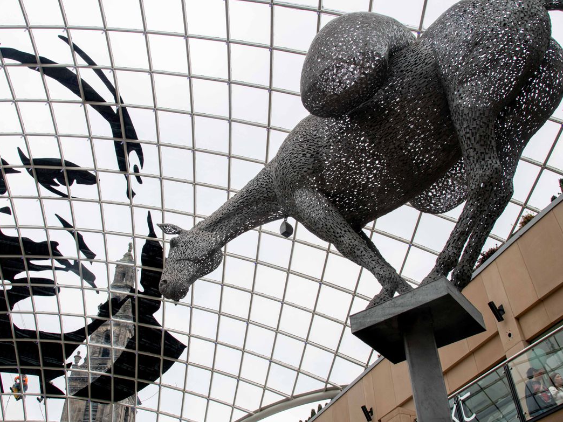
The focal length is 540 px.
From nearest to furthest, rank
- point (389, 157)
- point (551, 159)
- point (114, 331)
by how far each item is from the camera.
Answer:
point (389, 157)
point (551, 159)
point (114, 331)

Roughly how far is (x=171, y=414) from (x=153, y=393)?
1.64m

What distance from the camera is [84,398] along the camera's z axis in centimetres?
2815

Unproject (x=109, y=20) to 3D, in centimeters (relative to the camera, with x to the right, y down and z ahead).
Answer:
(-639, -705, 1968)

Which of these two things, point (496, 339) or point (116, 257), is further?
point (116, 257)

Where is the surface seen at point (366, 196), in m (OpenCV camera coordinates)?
(1.13, -0.19, 7.39)

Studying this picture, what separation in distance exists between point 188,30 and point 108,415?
31.4 meters

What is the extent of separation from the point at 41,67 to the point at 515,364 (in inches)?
769

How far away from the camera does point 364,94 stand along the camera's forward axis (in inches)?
249

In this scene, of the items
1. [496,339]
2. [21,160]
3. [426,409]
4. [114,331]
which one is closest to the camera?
[426,409]

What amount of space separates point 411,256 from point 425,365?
1654 cm

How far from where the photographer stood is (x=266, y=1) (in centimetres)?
1844

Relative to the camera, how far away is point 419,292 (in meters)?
5.98

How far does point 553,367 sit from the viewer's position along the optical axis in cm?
941

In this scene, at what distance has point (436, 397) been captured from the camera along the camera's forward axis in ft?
19.5

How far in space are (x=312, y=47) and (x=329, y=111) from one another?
80 centimetres

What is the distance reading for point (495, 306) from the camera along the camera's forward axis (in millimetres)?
14319

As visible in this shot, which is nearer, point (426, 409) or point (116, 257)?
point (426, 409)

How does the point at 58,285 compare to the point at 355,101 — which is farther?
the point at 58,285

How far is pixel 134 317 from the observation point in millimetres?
26420

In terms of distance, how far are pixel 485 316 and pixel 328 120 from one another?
31.3 feet

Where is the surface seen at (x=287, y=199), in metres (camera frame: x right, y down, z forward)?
(0.08, -0.16, 7.55)

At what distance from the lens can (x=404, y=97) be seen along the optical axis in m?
6.70
